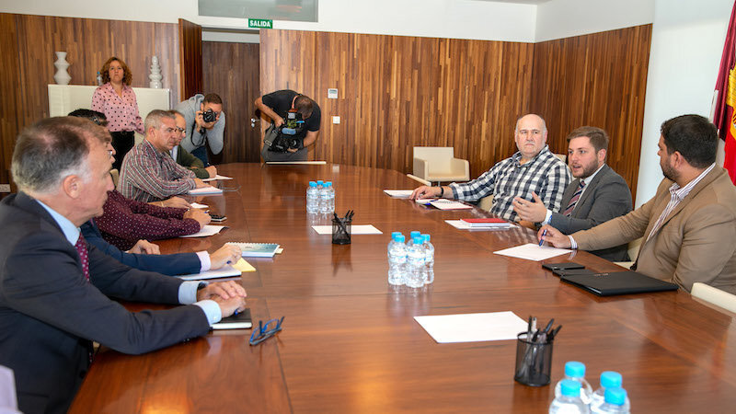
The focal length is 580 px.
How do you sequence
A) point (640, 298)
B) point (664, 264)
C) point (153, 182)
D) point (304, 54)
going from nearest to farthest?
point (640, 298)
point (664, 264)
point (153, 182)
point (304, 54)

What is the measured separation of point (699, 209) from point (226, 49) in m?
8.76

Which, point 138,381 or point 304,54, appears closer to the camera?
point 138,381

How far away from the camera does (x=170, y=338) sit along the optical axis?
4.86ft

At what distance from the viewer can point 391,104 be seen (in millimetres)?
8617

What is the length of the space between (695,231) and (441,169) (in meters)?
6.08

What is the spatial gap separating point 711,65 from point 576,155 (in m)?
3.11

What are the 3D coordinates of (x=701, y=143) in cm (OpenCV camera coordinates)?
(146, -28, 253)

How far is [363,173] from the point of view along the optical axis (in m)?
5.52

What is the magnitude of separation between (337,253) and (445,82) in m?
6.70

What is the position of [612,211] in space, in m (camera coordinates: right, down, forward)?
(1.38, 0.02, 3.27)

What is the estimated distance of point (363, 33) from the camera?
8.28 m

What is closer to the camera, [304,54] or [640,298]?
[640,298]

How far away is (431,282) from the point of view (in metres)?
2.09

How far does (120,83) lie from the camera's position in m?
6.63

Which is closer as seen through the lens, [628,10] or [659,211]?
[659,211]

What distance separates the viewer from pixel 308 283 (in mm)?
2062

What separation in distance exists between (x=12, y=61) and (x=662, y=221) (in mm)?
7696

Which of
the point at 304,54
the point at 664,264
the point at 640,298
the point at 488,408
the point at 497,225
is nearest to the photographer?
the point at 488,408

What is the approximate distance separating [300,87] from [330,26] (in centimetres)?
96

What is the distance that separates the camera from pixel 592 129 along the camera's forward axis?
11.5 feet

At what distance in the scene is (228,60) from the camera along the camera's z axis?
9.87 metres

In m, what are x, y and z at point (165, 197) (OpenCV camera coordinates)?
(-1.35, -0.06, 3.84)
